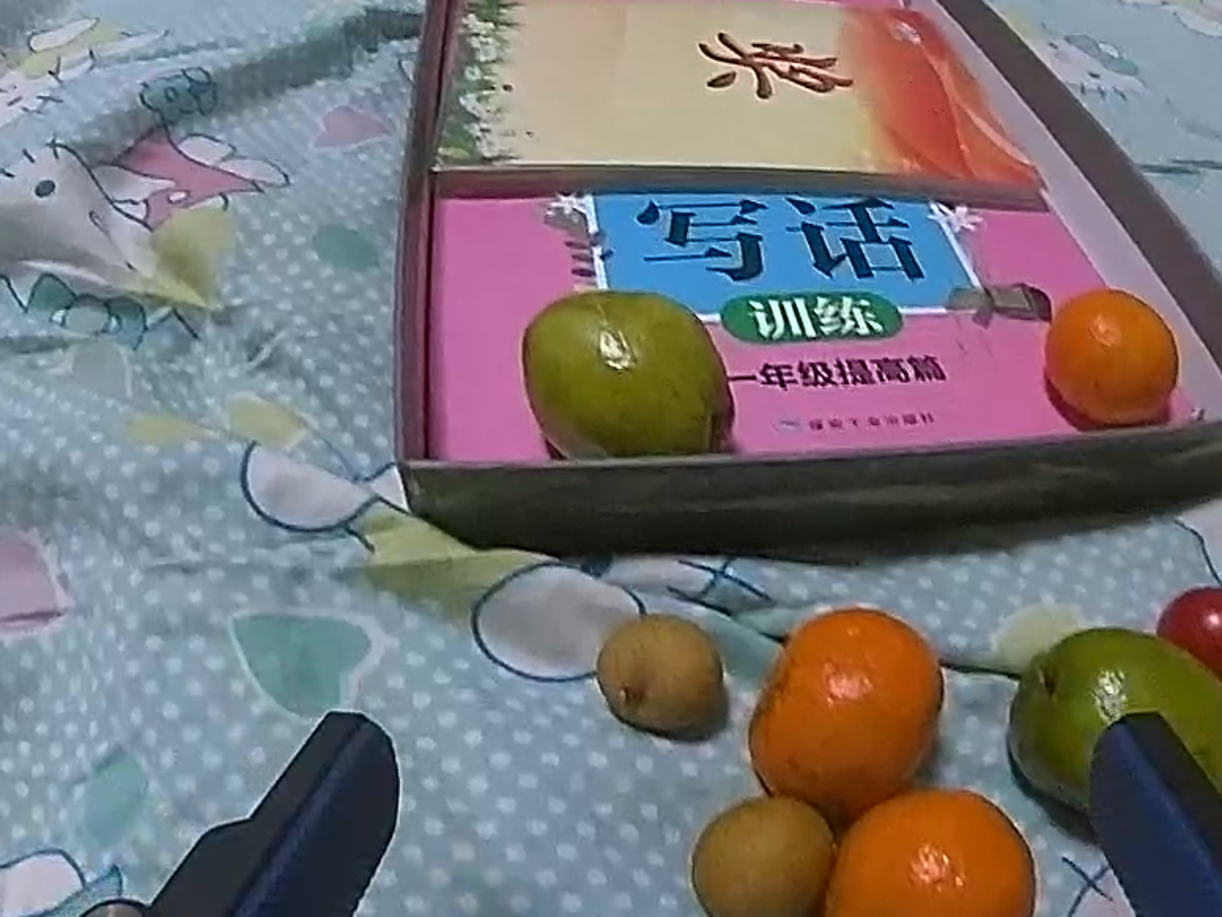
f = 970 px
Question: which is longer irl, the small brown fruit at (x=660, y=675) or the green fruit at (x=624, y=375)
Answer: The green fruit

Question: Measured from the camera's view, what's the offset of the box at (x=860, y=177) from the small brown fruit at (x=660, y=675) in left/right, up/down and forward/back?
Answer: 0.053 metres to the right, 0.134 metres up, 0.125 metres forward

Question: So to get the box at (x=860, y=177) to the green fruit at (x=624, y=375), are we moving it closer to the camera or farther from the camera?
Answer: Closer

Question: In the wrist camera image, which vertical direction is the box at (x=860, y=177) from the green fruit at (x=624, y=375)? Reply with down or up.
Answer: Up

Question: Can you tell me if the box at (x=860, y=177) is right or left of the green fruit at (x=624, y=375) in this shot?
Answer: Right

